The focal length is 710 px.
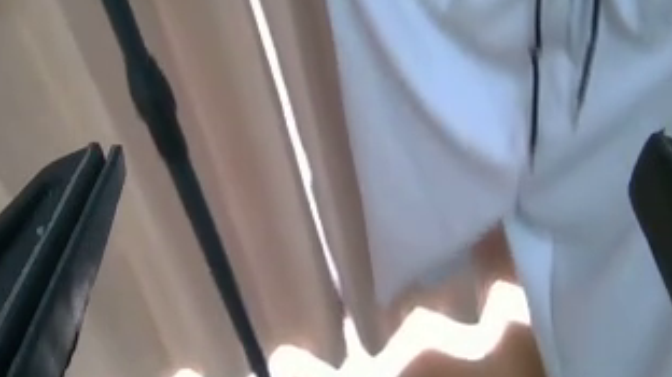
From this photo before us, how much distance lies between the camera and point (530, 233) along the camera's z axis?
784mm

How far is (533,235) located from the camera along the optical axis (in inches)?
31.00

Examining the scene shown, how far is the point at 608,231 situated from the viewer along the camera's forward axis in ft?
2.28

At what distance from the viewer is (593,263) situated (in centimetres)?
74.5

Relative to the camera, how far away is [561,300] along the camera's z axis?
0.82 meters
